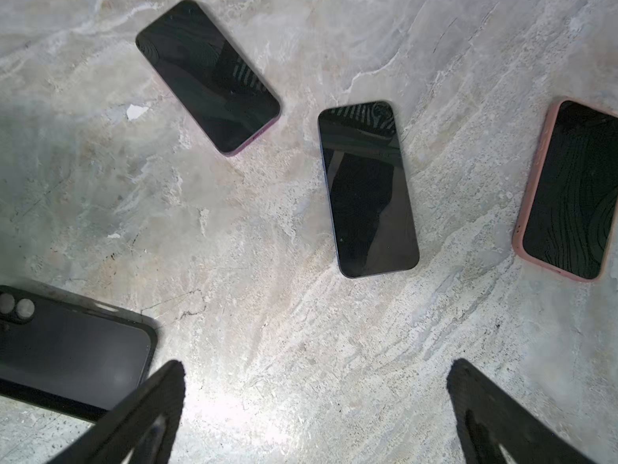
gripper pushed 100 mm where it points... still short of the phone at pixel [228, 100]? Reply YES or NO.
YES
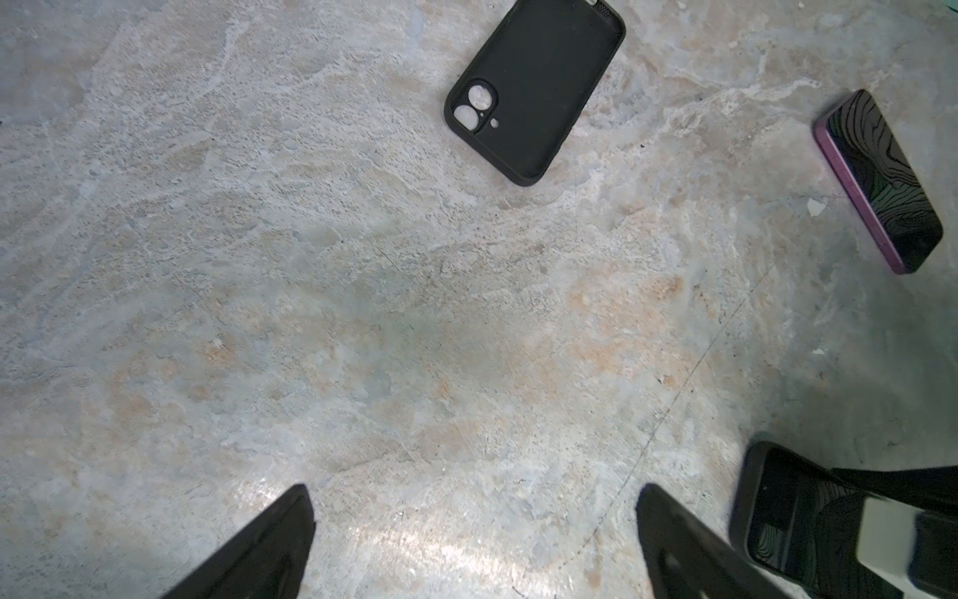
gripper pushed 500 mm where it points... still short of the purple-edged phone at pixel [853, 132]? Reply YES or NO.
NO
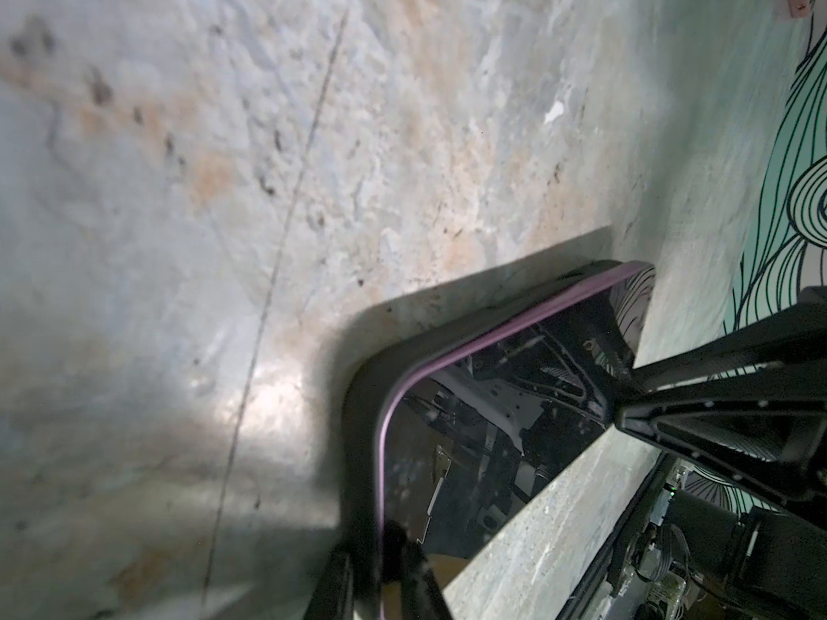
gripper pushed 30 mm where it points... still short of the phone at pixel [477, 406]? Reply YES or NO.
NO
